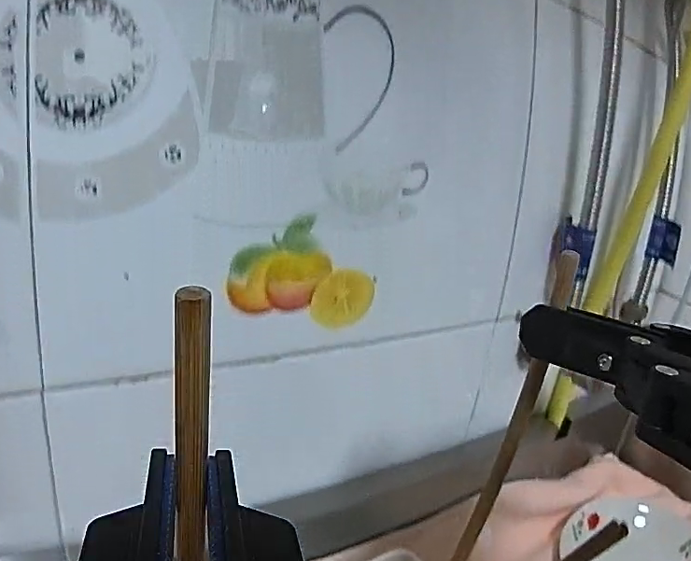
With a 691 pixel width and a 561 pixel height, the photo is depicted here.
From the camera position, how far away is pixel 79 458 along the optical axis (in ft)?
0.909

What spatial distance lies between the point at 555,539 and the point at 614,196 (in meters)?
0.319

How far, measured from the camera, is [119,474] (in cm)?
29.3

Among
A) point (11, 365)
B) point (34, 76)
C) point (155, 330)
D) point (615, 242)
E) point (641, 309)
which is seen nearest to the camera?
point (34, 76)

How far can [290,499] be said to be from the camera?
372 millimetres

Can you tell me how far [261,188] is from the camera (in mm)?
289

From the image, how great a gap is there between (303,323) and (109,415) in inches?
4.78

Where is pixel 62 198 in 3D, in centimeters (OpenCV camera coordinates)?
(-12.4, -3.9, 23.2)

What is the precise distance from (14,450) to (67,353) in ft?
0.208

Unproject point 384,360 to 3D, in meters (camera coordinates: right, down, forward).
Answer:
(0.027, 0.053, 0.382)

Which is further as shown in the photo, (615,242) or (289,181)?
(615,242)

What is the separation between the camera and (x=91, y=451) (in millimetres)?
279

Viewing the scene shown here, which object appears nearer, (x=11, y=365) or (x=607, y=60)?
(x=11, y=365)

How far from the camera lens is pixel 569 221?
43.2cm

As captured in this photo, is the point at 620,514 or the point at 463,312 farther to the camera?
the point at 620,514

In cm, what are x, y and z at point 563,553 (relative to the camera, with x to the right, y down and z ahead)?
(21.9, 24.2, 47.1)

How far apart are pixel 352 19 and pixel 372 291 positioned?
6.32 inches

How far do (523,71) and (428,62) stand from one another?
0.095 metres

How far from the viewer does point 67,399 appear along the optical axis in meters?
0.262

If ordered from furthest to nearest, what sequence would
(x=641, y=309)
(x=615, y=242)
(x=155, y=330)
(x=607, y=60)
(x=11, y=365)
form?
1. (x=641, y=309)
2. (x=615, y=242)
3. (x=607, y=60)
4. (x=155, y=330)
5. (x=11, y=365)

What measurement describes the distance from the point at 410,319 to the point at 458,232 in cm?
6.7

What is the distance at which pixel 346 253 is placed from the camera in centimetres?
33.4

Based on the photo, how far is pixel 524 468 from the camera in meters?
0.504
